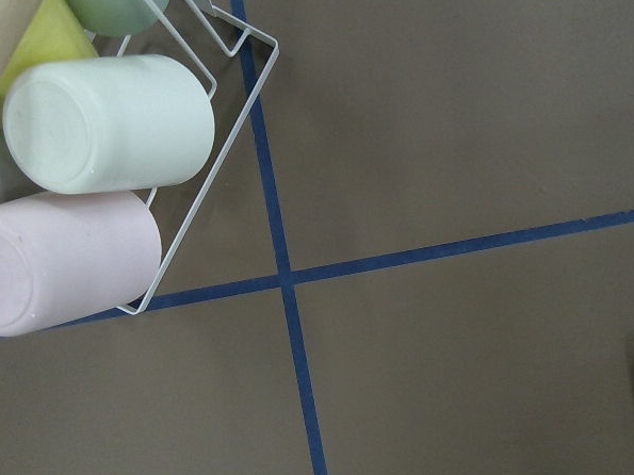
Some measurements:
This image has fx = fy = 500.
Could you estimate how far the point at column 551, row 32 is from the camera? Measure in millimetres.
381 mm from the camera.
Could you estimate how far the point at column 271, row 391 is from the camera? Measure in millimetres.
374 mm from the camera.
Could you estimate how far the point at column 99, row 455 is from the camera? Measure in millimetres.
372 mm from the camera.
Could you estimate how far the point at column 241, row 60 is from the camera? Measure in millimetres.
378 mm from the camera.
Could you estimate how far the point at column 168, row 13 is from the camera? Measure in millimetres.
380 mm from the camera.
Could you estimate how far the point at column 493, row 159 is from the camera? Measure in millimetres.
379 mm from the camera.
